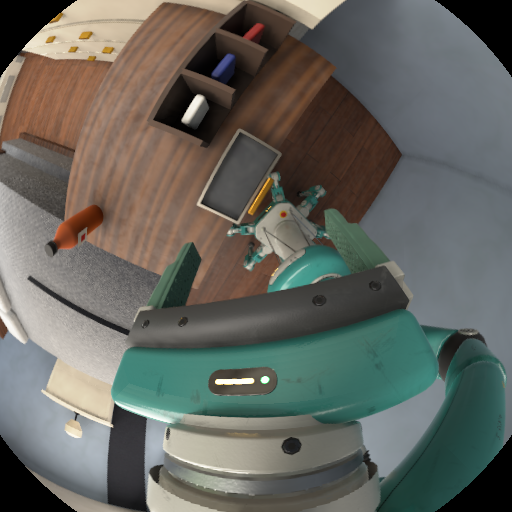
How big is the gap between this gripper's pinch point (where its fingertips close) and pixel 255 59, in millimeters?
338

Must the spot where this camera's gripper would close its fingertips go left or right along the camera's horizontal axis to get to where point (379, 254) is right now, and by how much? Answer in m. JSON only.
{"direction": "right", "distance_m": 0.061}

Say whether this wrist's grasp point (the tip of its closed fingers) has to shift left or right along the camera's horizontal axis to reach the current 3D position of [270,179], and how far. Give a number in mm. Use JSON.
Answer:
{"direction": "right", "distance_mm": 27}

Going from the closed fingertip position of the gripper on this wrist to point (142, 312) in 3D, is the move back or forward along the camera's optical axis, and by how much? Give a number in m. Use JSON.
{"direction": "back", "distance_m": 0.077}

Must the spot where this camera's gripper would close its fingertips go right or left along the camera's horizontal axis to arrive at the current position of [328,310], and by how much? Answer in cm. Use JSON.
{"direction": "right", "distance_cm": 2.0}

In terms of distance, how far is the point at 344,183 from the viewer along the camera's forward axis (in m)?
1.303

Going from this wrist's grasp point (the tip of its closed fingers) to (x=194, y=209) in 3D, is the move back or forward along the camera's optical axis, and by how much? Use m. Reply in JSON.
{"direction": "forward", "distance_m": 0.278}

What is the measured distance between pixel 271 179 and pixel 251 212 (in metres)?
0.082

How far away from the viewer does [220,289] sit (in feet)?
5.445

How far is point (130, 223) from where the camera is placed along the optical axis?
415mm

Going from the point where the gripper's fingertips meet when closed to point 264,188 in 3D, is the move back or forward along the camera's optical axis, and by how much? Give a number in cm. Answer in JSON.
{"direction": "forward", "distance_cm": 21.9}

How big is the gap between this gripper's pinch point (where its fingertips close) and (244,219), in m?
1.231

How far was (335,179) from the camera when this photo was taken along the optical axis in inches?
50.35

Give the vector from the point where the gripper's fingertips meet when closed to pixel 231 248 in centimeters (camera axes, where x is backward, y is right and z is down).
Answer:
(-131.0, -19.4, -4.2)

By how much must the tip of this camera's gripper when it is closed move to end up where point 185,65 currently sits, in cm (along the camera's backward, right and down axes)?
(-1.8, -11.2, -28.1)

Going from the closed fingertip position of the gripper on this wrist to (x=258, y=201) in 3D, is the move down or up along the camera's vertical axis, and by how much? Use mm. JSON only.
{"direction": "up", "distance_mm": 98}

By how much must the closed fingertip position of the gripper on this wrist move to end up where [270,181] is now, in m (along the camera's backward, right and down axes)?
(-0.213, 0.027, -0.136)

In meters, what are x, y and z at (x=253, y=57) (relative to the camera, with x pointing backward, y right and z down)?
(-0.199, -0.004, -0.350)
